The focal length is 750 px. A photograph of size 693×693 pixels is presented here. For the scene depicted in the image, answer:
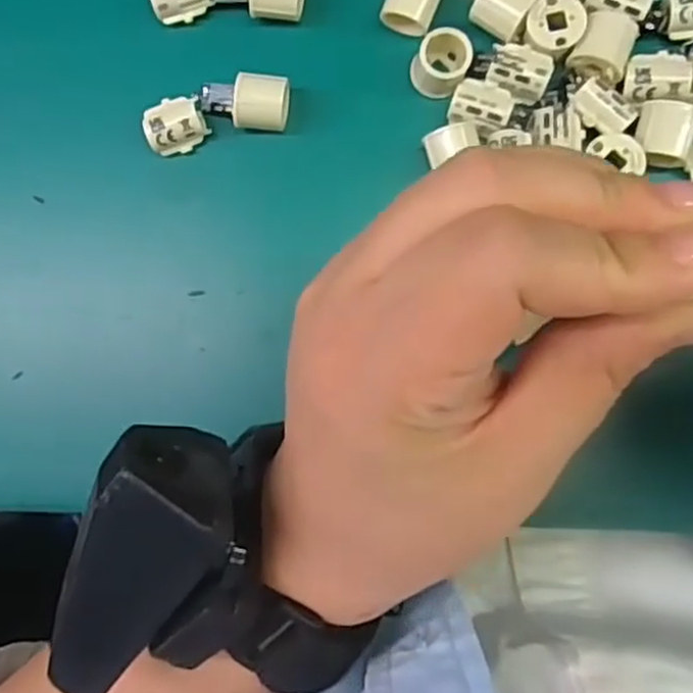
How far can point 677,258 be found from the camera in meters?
0.135

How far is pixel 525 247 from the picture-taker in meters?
0.128

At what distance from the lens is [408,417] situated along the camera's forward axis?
142 mm

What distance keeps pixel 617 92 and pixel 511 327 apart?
0.561 feet

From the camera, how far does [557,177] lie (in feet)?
0.467

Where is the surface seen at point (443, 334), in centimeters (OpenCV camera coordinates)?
(1.7, -0.2, 13.3)

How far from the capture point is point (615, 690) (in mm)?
181

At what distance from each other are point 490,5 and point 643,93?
6.2 centimetres

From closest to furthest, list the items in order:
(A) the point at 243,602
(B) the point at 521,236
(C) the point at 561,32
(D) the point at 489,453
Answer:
(B) the point at 521,236 < (D) the point at 489,453 < (A) the point at 243,602 < (C) the point at 561,32

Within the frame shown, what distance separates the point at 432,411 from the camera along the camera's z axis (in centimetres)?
14.2

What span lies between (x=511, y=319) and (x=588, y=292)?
1.4 centimetres

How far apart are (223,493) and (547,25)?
0.198 meters

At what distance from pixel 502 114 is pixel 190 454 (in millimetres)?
168

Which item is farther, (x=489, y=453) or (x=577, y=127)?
(x=577, y=127)

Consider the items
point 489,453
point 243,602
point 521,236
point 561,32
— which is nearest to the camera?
point 521,236

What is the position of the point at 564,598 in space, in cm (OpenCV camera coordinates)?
(7.4, 8.5, 26.8)

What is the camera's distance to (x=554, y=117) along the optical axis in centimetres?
26.6

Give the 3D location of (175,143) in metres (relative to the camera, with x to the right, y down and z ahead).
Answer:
(-0.066, -0.078, 0.277)

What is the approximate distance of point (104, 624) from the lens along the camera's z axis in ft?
0.593

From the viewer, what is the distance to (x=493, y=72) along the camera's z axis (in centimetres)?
26.7

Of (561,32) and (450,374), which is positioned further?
(561,32)

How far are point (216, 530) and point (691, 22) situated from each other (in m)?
0.237
